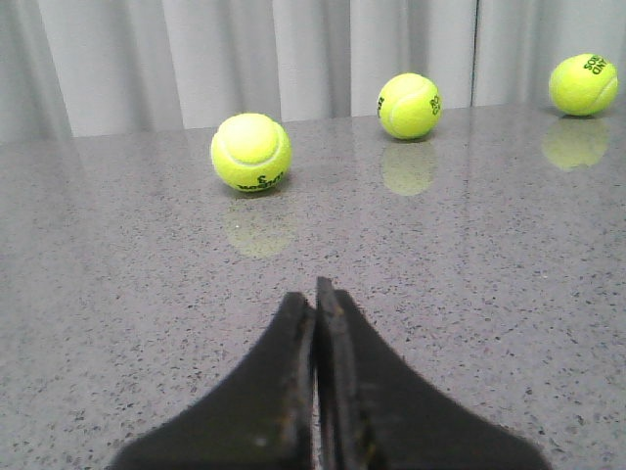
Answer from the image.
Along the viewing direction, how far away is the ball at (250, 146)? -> That's 15.3in.
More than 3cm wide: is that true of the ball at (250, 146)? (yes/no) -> yes
